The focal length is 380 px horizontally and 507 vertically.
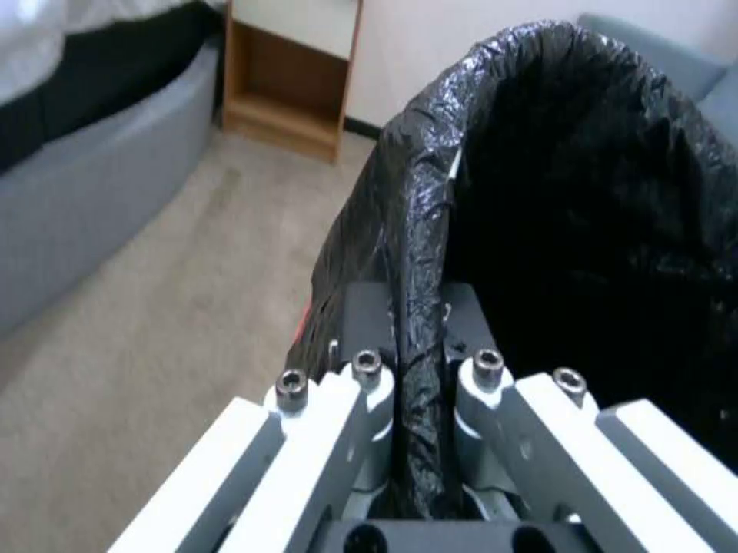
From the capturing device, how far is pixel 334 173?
1283 millimetres

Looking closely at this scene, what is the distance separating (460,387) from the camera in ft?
0.28

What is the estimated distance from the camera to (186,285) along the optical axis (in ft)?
2.46

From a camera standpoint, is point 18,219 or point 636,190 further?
point 18,219

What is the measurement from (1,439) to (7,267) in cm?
18.1

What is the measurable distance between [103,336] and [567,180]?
702 millimetres

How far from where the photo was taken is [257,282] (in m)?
0.81

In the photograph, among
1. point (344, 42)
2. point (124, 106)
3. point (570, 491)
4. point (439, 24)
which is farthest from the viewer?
point (439, 24)

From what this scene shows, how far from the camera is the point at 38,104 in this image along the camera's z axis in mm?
539

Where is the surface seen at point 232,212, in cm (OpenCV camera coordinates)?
(-35.0, -12.1, 96.3)

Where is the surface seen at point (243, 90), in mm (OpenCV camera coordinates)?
(-459, -508, 1369)

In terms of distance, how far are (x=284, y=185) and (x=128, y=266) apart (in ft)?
1.61

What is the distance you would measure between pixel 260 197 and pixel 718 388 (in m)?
1.00

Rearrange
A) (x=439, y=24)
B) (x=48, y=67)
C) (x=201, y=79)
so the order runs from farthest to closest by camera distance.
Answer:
(x=439, y=24) → (x=201, y=79) → (x=48, y=67)

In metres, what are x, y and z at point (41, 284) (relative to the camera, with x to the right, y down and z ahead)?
(-0.525, 0.012, 0.594)

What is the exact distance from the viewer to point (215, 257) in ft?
2.72

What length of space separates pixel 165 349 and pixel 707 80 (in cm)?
185.9

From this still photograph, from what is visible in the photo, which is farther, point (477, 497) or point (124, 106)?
point (124, 106)

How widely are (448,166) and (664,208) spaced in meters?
0.15

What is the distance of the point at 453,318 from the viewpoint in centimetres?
10.5

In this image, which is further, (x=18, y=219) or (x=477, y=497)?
(x=18, y=219)

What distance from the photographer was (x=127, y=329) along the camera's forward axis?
64.1 centimetres

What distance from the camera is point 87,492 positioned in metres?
0.47
